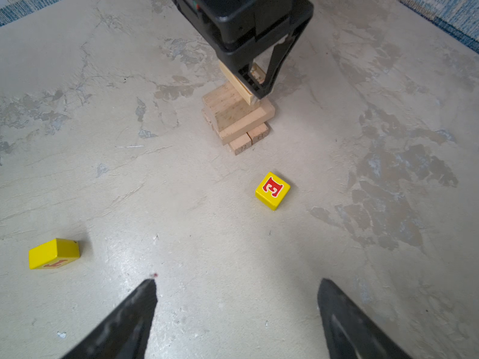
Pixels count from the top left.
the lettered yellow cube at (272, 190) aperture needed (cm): 2.8
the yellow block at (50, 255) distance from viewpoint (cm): 20.3
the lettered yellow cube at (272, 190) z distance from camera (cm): 22.3
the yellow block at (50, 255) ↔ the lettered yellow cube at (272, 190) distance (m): 0.232
